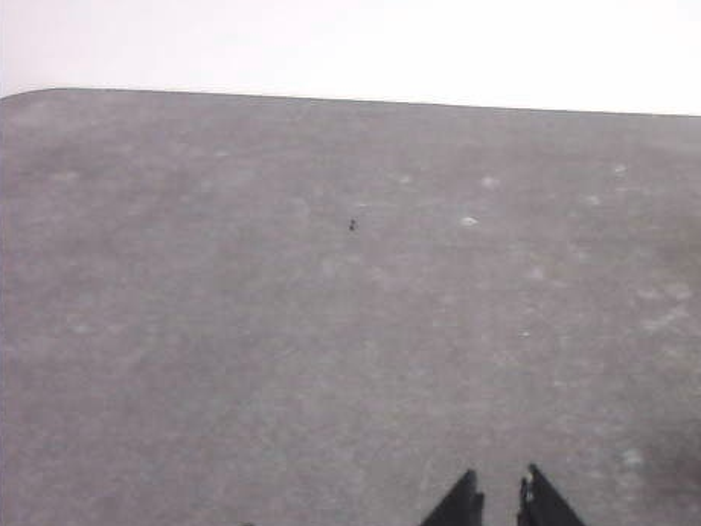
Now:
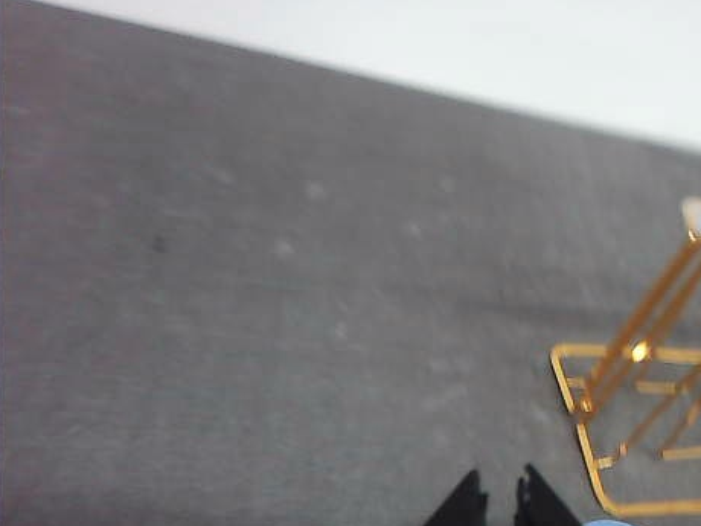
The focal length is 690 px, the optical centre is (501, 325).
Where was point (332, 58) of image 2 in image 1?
[489, 100]
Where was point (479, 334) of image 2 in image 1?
[688, 269]
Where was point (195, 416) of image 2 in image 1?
[402, 340]
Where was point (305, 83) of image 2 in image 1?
[467, 119]
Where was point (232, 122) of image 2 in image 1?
[406, 146]
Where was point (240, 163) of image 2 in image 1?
[417, 170]
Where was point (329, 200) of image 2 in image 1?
[505, 187]
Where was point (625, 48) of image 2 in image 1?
out of view
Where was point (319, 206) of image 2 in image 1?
[496, 191]
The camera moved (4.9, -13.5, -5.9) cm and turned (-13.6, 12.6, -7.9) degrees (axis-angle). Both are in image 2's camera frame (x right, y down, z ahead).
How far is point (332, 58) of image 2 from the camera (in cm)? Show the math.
Same point in image 1: (489, 100)
Lens distortion: small
Corrected for the turn = (489, 100) rotated by (13.6, -12.6, 7.9) degrees = (372, -120)
Disparity in y = -120 − 58 = -178 px
Pixels from centre = -120 − 325 = -445 px
Depth = (focal length × move down − pixels from centre × move ahead) ÷ disparity = (690 × (-13.5) − (-445) × (-5.9)) ÷ (-178) = (-9315 − 2625.5) ÷ (-178) = -11940.5 ÷ (-178) = 67.1 cm
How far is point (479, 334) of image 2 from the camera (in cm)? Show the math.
Same point in image 1: (688, 269)
Lens distortion: small
Corrected for the turn = (688, 269) rotated by (13.6, -12.6, 7.9) degrees = (554, 119)
Disparity in y = 119 − 334 = -215 px
Pixels from centre = 119 − 325 = -206 px
Depth = (focal length × move down − pixels from centre × move ahead) ÷ disparity = (690 × (-13.5) − (-206) × (-5.9)) ÷ (-215) = (-9315 − 1215.4) ÷ (-215) = -10530.4 ÷ (-215) = 49.0 cm
